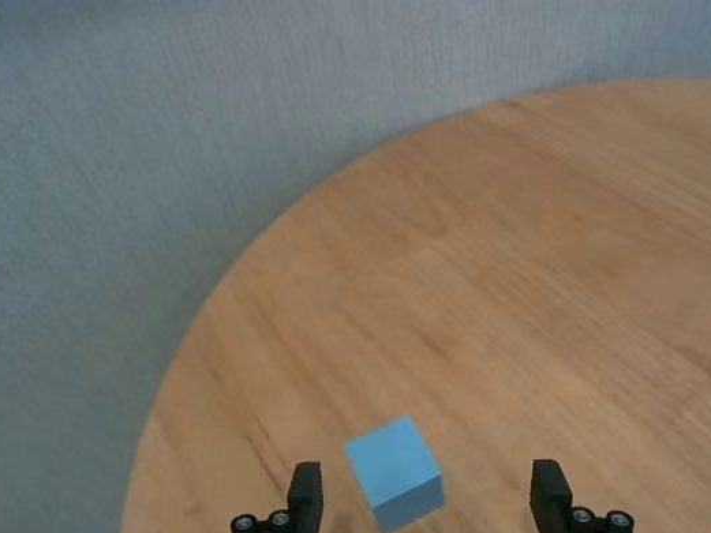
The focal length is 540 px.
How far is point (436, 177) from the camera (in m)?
0.376
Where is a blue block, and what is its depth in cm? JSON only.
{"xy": [397, 473], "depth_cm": 20.6}
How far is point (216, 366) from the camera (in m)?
0.290
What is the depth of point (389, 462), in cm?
20.9
